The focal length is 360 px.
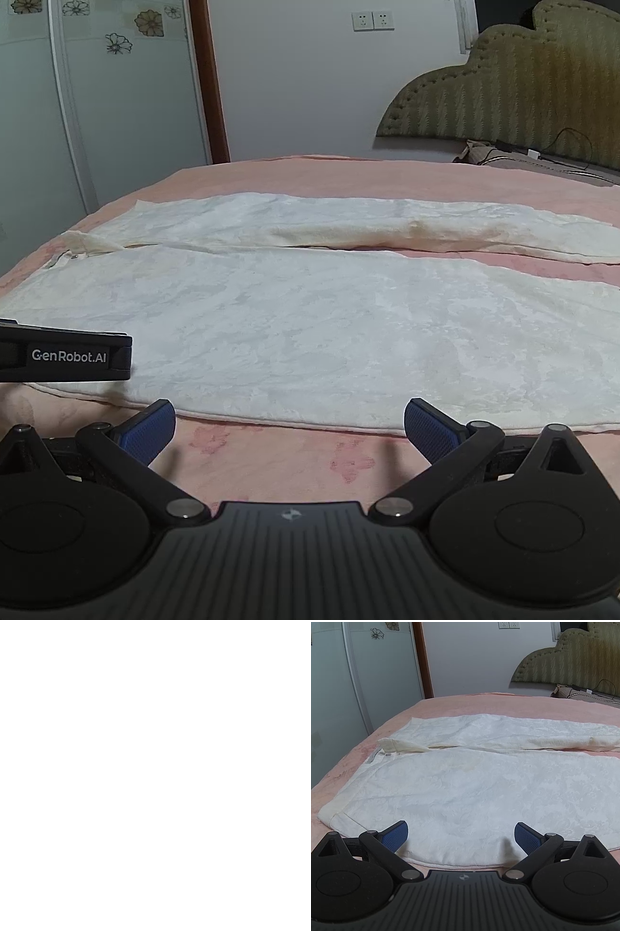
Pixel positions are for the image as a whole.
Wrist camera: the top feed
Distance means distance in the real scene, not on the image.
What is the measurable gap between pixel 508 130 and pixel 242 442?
1.52 m

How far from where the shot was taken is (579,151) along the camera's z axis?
3.506 ft

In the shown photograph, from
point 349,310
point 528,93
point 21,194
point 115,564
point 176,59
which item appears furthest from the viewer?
point 176,59

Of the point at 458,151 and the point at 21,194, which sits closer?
the point at 21,194

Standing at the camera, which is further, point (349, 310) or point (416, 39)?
point (416, 39)

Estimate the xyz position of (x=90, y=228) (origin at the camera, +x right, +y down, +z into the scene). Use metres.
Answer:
(-0.354, -0.136, 0.489)

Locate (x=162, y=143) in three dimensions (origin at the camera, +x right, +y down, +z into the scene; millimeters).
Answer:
(-637, -731, 1339)

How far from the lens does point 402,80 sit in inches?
47.94

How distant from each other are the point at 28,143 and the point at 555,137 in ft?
6.19

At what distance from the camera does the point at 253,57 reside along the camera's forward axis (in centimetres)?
131.9

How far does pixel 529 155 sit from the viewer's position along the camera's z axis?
3.796 ft

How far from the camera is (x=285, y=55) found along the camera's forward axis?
128.3 cm

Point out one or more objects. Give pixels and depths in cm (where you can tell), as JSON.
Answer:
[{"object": "pink bedspread", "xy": [343, 177]}, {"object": "padded headboard", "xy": [533, 90], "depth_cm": 101.8}]

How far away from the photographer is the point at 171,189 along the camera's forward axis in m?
0.65

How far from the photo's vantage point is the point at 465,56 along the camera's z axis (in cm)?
107.5

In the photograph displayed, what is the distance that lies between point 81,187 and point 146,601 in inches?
49.77

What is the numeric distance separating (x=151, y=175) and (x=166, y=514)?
60.17 inches

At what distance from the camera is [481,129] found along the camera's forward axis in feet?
3.92
